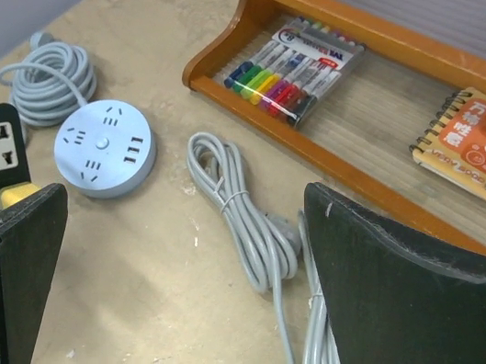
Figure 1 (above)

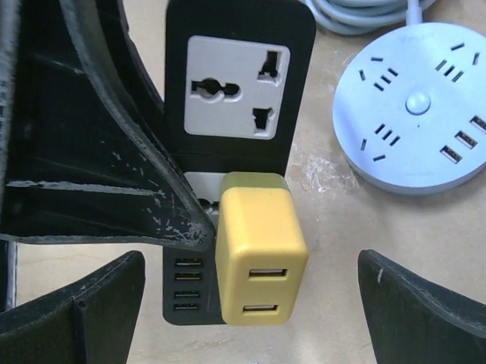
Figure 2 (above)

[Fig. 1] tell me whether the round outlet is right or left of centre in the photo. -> Left
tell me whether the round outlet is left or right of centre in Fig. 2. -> Right
